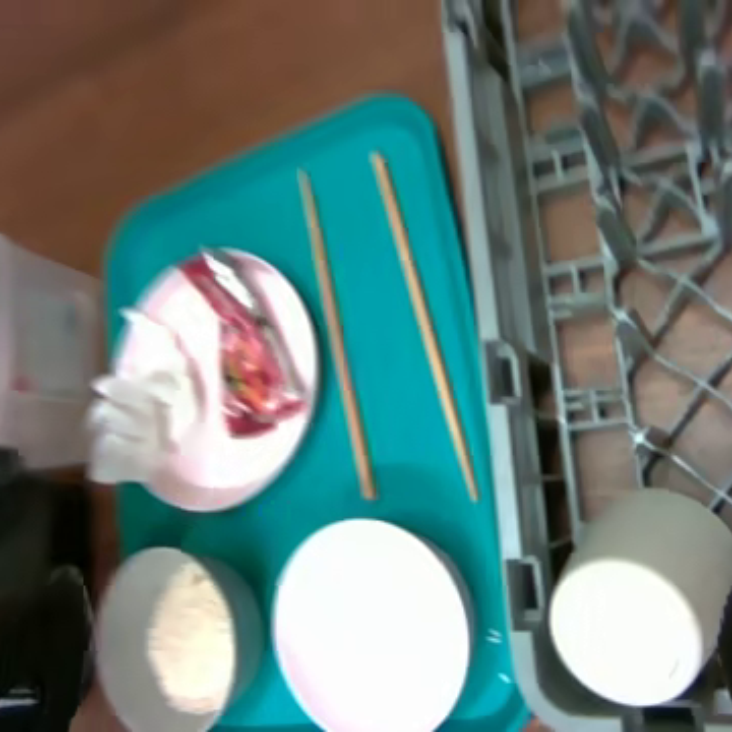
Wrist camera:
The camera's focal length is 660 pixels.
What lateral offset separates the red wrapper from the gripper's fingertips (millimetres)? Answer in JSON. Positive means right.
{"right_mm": -99}
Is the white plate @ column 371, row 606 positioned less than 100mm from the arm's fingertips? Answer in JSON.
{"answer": false}
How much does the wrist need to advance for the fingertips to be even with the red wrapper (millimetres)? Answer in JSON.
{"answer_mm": 325}
